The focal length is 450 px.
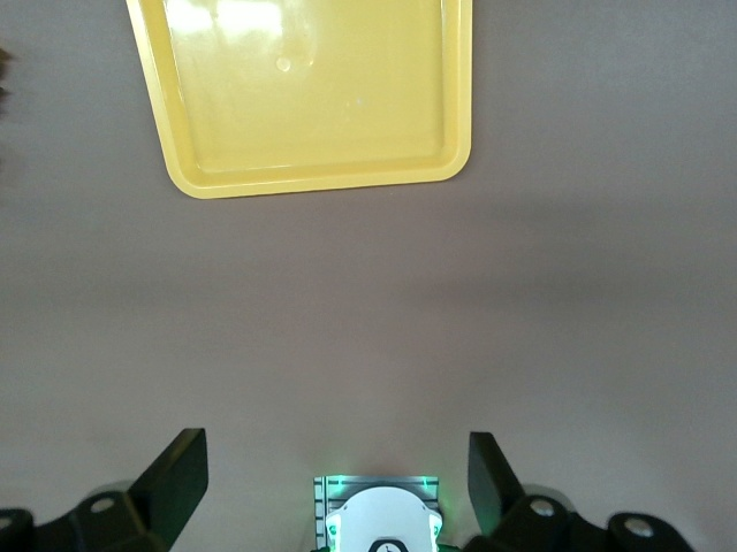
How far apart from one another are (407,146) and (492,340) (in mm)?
285

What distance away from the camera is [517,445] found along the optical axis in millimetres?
679

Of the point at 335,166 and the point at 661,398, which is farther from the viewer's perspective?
the point at 661,398

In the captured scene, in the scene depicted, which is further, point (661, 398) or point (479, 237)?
point (661, 398)

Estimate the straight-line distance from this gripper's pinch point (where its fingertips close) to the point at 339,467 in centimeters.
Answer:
57.9

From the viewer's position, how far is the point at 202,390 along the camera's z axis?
0.633 m

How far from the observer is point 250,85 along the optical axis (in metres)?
0.482

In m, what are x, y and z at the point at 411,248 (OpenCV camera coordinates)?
(0.050, -0.036, 0.556)

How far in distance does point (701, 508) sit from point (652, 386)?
0.938 feet

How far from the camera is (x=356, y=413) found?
25.65 inches

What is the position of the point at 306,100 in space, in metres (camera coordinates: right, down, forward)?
(-0.071, -0.195, 0.488)

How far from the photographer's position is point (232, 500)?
28.21 inches

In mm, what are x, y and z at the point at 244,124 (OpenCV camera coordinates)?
(-142, -171, 497)

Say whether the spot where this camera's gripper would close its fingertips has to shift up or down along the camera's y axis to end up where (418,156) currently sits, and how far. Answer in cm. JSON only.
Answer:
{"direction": "up", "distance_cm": 19.9}

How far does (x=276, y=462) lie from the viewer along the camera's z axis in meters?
0.687

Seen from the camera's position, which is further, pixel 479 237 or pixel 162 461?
pixel 479 237

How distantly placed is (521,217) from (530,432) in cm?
33.8

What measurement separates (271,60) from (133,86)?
155 mm

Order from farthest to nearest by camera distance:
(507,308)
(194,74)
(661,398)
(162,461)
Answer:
(661,398), (507,308), (194,74), (162,461)

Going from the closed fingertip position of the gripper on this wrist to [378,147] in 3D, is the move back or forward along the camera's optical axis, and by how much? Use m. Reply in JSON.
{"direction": "forward", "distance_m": 0.345}

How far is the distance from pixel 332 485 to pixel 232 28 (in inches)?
25.46

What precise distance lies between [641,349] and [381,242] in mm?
397

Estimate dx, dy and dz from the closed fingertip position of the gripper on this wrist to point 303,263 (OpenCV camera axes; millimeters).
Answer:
(-75, -77, 398)

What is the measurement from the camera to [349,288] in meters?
0.575

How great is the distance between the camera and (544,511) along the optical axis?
10.1cm

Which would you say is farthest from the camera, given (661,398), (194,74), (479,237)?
(661,398)

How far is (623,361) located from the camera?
2.047 ft
